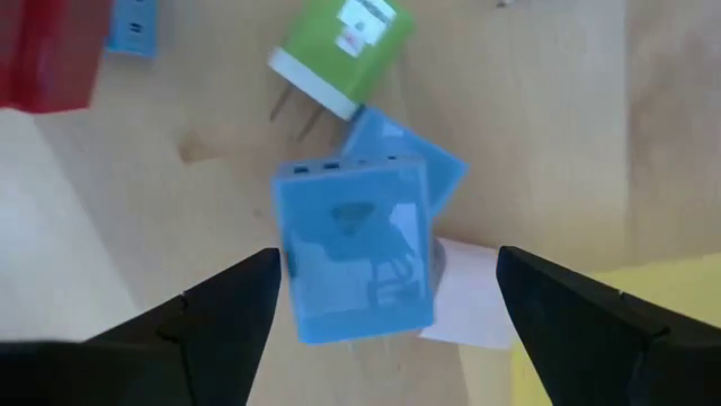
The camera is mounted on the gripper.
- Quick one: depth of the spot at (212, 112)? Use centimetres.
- 14.2 cm
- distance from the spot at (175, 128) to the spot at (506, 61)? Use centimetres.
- 13.5 cm
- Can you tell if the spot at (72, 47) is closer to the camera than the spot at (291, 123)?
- yes
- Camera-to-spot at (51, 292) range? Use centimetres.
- 16.0 cm
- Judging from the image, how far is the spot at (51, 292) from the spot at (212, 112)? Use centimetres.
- 11.1 cm
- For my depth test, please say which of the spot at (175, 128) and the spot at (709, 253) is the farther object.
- the spot at (709, 253)
